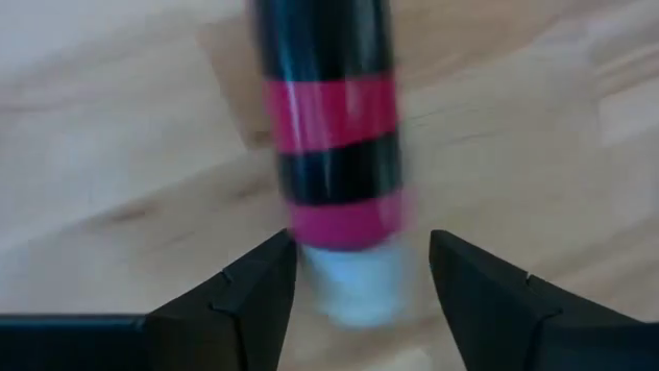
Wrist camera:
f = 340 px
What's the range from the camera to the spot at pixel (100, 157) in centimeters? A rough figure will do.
10cm, roughly.

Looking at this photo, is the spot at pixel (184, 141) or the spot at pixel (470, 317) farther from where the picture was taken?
The spot at pixel (184, 141) is the more distant one.

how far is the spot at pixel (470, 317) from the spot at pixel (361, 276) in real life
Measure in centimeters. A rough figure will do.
Just about 3cm.

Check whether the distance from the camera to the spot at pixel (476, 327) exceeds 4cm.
Yes

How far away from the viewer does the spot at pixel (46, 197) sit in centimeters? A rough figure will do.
I'd estimate 10cm.

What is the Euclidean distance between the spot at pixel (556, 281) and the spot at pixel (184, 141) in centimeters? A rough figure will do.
Around 15cm.

